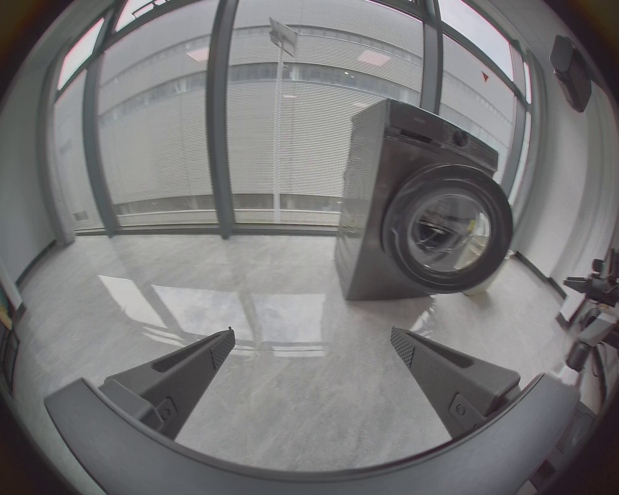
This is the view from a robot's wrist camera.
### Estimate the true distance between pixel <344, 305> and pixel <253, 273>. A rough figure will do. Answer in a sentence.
The segment joining pixel <344, 305> and pixel <253, 273> has a length of 53 cm.

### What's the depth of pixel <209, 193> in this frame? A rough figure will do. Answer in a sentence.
The estimated depth of pixel <209, 193> from the camera is 116 cm.

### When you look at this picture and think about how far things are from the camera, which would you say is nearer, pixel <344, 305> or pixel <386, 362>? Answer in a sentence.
Weighing pixel <344, 305> against pixel <386, 362> for camera distance, the nearer is pixel <386, 362>.

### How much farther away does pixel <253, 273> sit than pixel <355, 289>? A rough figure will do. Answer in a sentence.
In this image, pixel <253, 273> is behind pixel <355, 289> by roughly 18 cm.

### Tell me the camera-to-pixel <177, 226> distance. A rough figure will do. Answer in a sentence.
In this image, the depth of pixel <177, 226> is roughly 125 cm.

